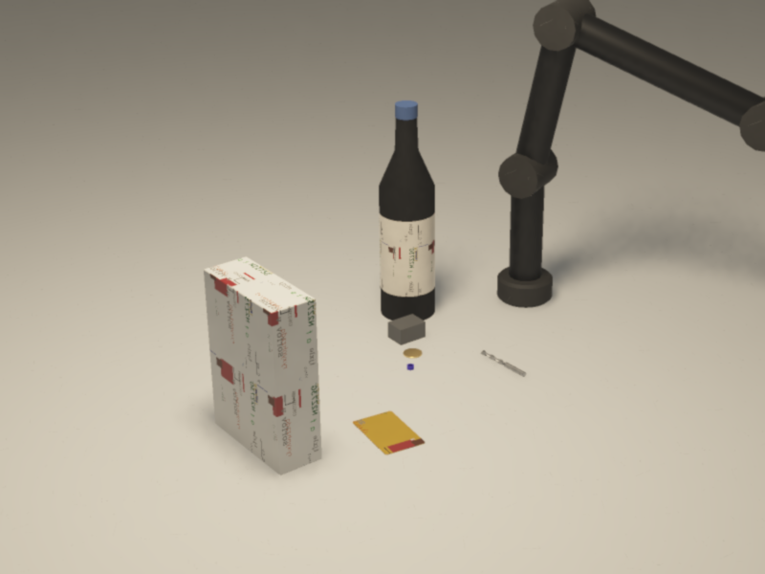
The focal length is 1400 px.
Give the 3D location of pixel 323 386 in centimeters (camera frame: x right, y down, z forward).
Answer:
(-7.4, 12.6, 176.0)

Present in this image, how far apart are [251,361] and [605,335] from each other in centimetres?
54.8

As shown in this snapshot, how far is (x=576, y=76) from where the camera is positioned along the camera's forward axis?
295.0 centimetres

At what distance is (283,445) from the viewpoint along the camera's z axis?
156.4 centimetres

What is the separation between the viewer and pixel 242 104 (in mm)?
2807

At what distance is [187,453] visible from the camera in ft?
5.322

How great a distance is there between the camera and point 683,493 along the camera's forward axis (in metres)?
1.534

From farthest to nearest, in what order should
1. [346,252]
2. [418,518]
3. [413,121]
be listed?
[346,252] > [413,121] > [418,518]

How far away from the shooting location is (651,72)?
1760 millimetres

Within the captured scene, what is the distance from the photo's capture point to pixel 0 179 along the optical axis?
2445mm

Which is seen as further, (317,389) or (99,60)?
(99,60)

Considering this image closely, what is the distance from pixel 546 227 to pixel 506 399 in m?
0.553

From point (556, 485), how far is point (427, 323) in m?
0.422

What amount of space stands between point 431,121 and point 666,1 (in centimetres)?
110.3

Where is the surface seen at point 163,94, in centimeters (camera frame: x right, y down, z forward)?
(-45.0, -39.7, 287.9)

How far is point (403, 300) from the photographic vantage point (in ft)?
6.248
